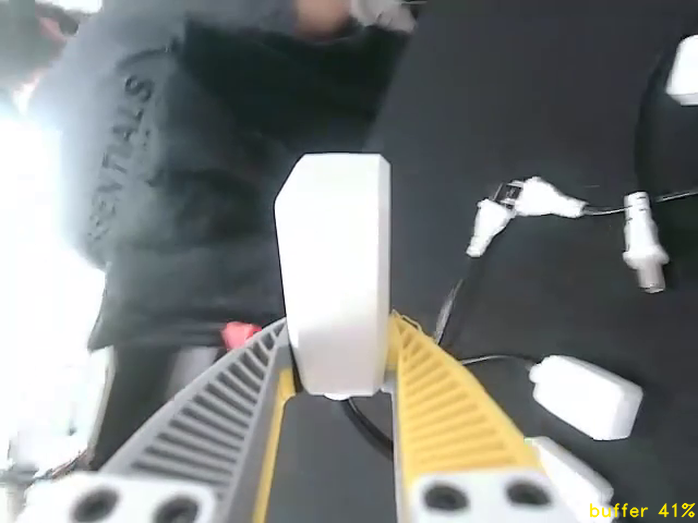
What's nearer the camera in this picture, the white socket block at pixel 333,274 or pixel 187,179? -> the white socket block at pixel 333,274
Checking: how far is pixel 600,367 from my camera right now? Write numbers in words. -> twenty-eight centimetres
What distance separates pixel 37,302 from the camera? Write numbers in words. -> one hundred sixty-one centimetres
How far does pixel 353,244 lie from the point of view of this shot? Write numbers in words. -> eleven centimetres
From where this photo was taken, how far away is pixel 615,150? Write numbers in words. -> twenty-nine centimetres
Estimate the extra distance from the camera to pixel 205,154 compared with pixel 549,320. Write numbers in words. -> twenty-six centimetres
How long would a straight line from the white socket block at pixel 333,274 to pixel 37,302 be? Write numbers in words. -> one hundred seventy-eight centimetres
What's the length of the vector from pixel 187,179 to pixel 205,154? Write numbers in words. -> four centimetres
